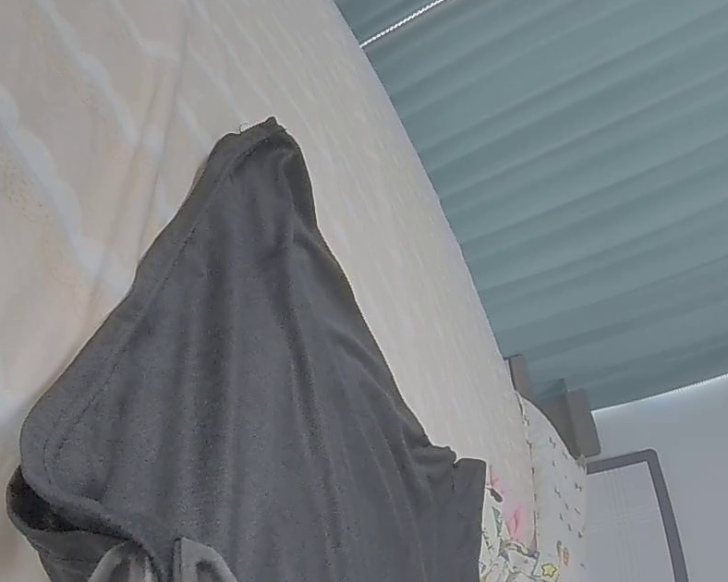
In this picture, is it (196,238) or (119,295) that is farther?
(196,238)

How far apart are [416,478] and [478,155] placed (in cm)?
142.4

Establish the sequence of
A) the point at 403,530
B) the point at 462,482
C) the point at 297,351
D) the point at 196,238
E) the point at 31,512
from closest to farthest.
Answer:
the point at 31,512 → the point at 196,238 → the point at 297,351 → the point at 403,530 → the point at 462,482

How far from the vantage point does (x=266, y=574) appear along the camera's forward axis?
21.7cm

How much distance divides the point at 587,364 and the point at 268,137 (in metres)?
2.059

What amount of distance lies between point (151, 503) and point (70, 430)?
4.6 cm

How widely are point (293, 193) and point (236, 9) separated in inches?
10.98

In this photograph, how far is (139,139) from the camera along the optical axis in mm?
238

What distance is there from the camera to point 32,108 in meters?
0.173

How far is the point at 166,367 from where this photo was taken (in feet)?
0.650

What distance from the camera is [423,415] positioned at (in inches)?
22.74

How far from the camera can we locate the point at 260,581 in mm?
211

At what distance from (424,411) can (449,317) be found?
36.3cm

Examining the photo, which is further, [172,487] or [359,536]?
[359,536]

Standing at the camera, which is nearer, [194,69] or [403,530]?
[194,69]

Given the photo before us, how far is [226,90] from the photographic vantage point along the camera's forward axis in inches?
14.58

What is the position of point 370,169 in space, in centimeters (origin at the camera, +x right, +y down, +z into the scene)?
(1.4, -17.5, 71.8)

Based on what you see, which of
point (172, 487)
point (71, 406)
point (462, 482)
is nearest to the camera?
point (71, 406)

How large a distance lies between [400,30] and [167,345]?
61.40 inches

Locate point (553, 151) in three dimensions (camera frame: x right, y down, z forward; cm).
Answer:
(65.2, -45.2, 165.5)

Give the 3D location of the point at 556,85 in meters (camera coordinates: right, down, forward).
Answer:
(0.651, -0.636, 1.551)

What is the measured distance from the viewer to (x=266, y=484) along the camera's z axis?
237 millimetres

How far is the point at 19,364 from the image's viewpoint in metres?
0.136
